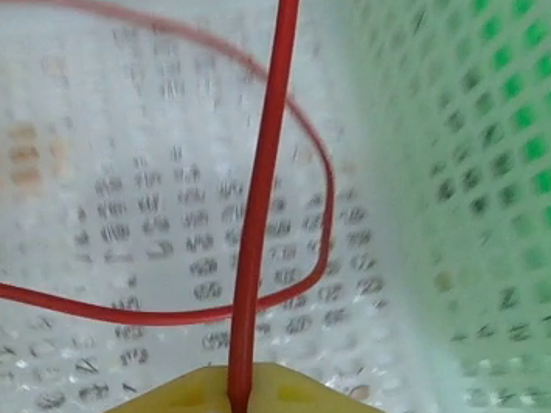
Depth-wise, which is further back, the surface at (511, 305) or the surface at (173, 109)?
The surface at (173, 109).
The surface at (171, 253) vs the surface at (550, 337), which is nearer the lens?
The surface at (550, 337).
distance camera the surface at (469, 305)
221 mm.
